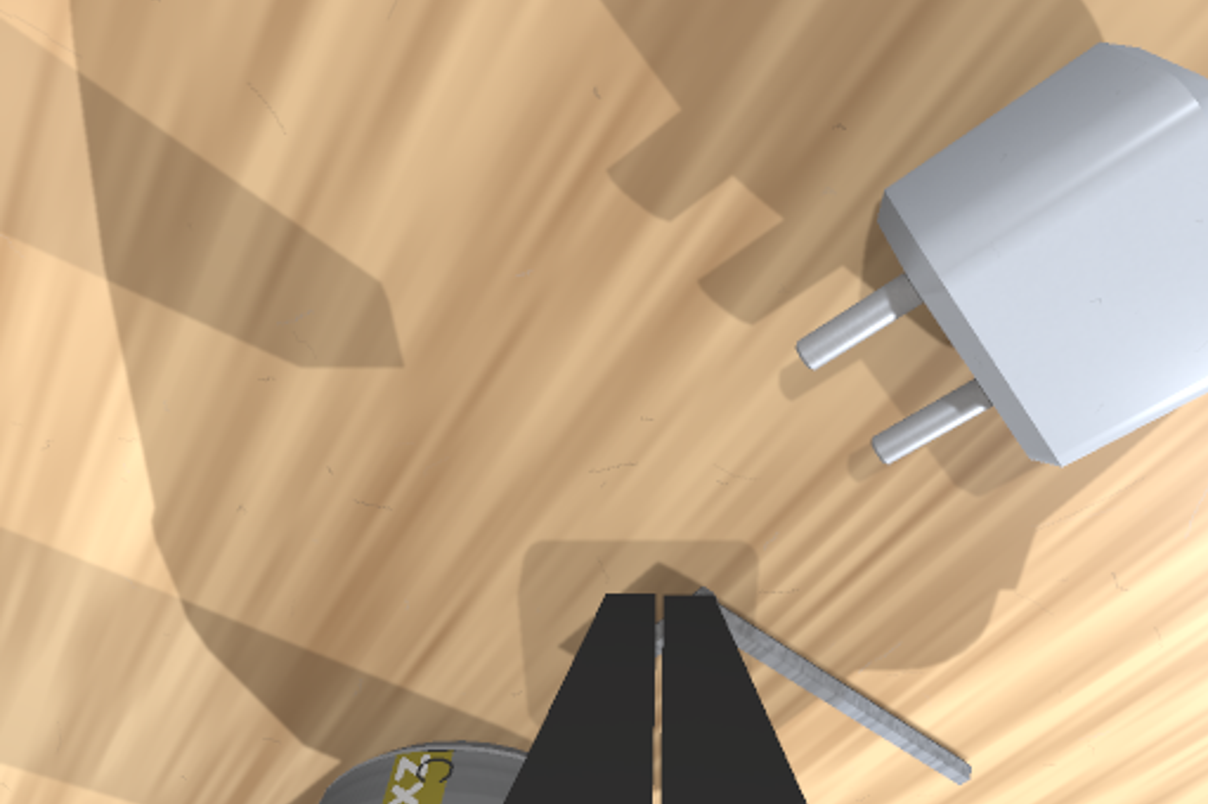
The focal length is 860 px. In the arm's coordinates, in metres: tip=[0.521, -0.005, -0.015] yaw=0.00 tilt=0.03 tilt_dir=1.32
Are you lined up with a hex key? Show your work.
Hex key: at (838, 694)
Where the gripper would land: (660, 507)
Error right in the picture ≈ 0.034 m
Error up in the picture ≈ -0.041 m
Picture right, in the arm's axes = (cos(yaw), sin(yaw)) = (cos(0.00), sin(0.00)) = (1.000, 0.000)
Picture up, in the arm's axes = (-sin(yaw), cos(yaw)) = (0.000, 1.000)
Move = error right × picture right + error up × picture up = 0.034 × (1.000, 0.000) + (-0.041) × (0.000, 1.000) = (0.034, -0.041) m
New position = tip + move = (0.521, -0.005) + (0.034, -0.041) = (0.555, -0.046) m
Distance to move = √(0.034² + (-0.041)²) = 0.053 m
Lined up (within 0.02 m)? 0.053 ≥ 0.02, so no
